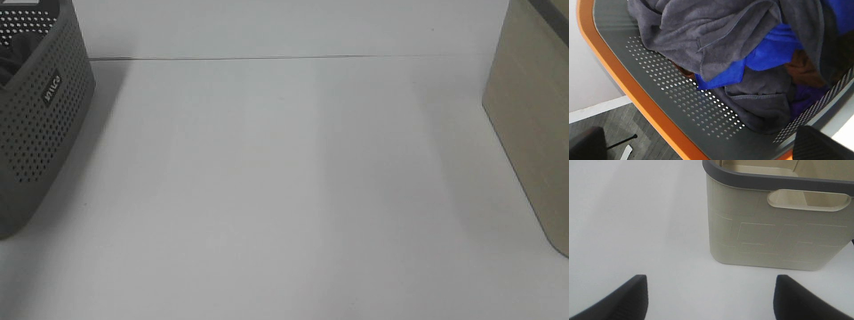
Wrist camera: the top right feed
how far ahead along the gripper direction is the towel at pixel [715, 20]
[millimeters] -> About 259 millimeters
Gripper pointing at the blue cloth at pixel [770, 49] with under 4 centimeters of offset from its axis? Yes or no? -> No
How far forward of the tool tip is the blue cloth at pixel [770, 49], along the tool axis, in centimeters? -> About 22.7 centimeters
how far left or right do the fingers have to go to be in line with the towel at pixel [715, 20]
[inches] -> 1.0 inches to the right
